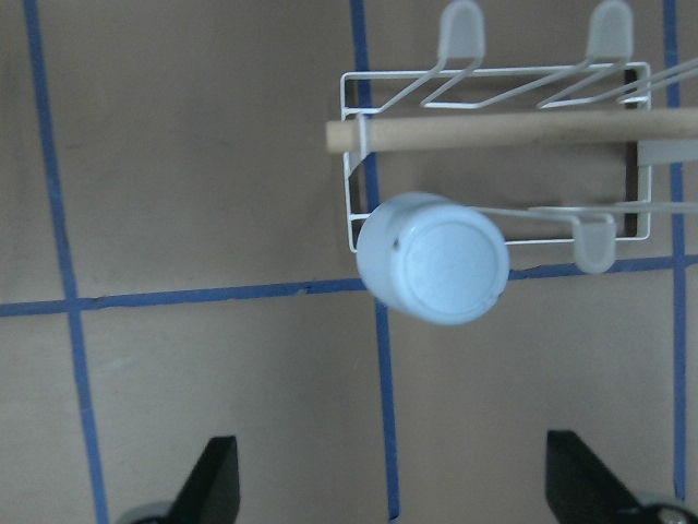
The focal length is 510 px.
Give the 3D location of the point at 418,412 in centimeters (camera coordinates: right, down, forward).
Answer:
(5.4, 12.1, 40.8)

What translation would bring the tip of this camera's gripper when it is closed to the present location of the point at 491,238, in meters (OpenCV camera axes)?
(0.053, -0.068, 0.074)

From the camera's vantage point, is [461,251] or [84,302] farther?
[84,302]

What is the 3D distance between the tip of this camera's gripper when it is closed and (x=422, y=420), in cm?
26.2

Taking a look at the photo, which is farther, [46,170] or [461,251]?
[46,170]

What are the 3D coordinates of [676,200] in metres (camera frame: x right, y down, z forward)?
(0.254, -0.048, 0.394)

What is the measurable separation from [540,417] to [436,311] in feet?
0.763

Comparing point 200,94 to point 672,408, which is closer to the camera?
point 200,94

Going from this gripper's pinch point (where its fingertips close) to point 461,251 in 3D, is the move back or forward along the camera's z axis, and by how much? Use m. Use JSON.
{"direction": "forward", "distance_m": 0.074}

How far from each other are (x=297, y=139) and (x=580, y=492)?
1.031 feet

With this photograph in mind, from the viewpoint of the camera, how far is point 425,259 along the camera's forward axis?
0.768 ft

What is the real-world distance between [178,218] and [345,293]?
0.458 feet

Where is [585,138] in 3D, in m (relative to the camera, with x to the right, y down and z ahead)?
(0.100, -0.053, 0.217)

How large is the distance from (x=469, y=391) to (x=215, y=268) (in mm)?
223

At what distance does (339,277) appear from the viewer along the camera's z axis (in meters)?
0.394

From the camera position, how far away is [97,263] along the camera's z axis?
0.388 meters

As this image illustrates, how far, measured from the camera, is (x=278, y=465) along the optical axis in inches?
16.13

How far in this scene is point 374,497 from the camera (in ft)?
1.361

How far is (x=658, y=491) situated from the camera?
1.382ft

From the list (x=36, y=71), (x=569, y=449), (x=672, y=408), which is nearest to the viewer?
(x=569, y=449)

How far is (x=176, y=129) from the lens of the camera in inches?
14.93

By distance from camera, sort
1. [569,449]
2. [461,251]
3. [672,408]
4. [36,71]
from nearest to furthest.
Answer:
[569,449]
[461,251]
[36,71]
[672,408]

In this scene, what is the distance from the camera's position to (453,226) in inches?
9.18

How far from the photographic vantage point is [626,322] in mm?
405

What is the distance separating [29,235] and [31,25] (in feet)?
0.505

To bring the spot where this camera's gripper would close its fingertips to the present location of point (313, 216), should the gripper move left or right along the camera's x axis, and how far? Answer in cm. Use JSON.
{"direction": "left", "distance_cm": 4.1}

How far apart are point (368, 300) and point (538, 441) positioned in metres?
0.182
